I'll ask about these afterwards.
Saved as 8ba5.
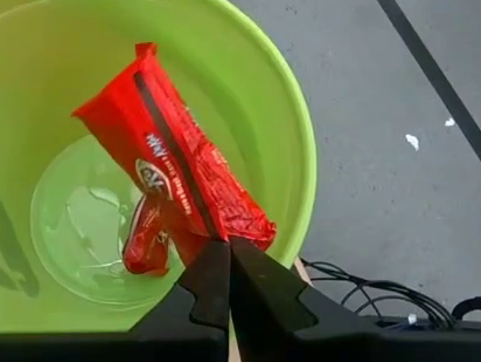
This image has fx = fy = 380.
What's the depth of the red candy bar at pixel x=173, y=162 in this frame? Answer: 107 mm.
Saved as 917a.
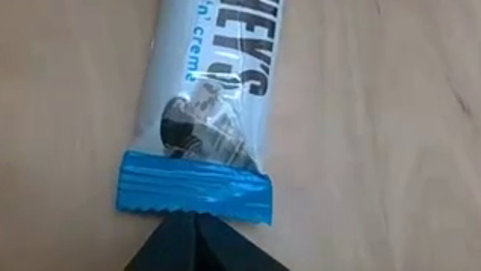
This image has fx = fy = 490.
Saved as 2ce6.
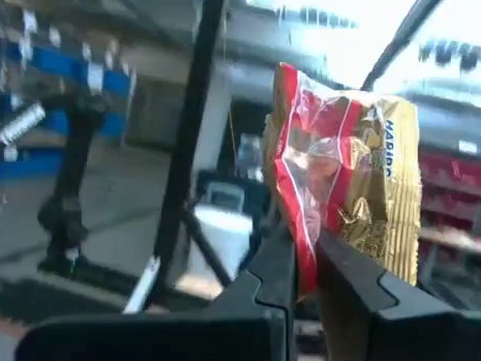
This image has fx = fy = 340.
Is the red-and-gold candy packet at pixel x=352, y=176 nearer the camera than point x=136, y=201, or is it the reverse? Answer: The red-and-gold candy packet at pixel x=352, y=176.
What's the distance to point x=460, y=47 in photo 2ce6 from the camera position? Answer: 3082 mm.
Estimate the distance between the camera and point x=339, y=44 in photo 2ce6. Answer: 3570 mm.
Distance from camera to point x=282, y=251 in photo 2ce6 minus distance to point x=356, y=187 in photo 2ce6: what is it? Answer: -27 mm.
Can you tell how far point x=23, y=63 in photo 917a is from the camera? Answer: 112 mm.
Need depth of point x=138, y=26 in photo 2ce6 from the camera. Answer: 3837 mm.
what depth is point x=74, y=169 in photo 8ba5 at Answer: 221 mm.
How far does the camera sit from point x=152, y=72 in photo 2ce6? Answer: 4058 mm.
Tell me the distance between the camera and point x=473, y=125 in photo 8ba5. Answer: 1448 mm.
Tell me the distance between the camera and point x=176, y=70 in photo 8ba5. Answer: 180 mm.
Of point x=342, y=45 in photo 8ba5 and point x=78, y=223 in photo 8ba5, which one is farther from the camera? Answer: Point x=342, y=45 in photo 8ba5.
